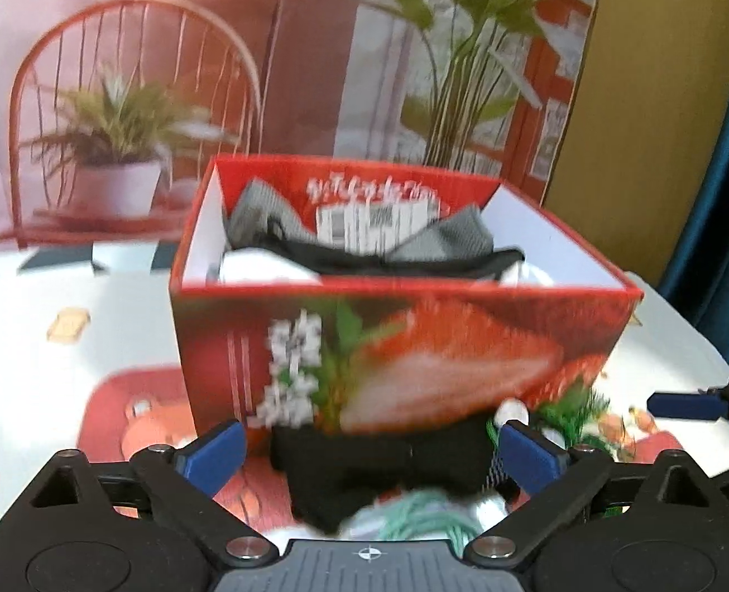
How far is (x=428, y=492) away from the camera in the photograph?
22.8cm

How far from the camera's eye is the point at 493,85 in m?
0.575

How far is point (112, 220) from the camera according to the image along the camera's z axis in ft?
1.842

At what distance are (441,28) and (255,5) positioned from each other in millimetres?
267

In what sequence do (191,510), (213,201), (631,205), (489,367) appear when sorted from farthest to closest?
(631,205), (213,201), (489,367), (191,510)

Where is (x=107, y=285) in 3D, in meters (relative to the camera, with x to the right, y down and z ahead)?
(-0.271, -0.014, 0.378)

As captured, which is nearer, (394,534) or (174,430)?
(394,534)

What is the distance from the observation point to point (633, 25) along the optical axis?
50.1cm

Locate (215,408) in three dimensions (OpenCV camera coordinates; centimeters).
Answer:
(-8.5, 6.3, 21.9)

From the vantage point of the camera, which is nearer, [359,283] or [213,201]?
[359,283]

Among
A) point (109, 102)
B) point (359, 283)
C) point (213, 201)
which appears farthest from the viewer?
point (109, 102)

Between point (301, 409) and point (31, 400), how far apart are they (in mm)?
226

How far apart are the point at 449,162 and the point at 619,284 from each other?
0.432m

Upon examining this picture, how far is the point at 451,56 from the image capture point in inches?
21.22

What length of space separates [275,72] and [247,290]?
0.454 metres

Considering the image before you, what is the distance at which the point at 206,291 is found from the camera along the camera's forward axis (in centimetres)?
17.8

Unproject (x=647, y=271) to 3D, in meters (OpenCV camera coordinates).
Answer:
(0.583, -0.060, 0.709)

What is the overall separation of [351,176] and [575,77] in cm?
49.9

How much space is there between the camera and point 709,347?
44.6 centimetres

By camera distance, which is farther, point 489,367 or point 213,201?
point 213,201

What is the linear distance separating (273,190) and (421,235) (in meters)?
0.158

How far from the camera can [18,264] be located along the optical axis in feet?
1.276

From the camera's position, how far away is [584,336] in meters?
0.258
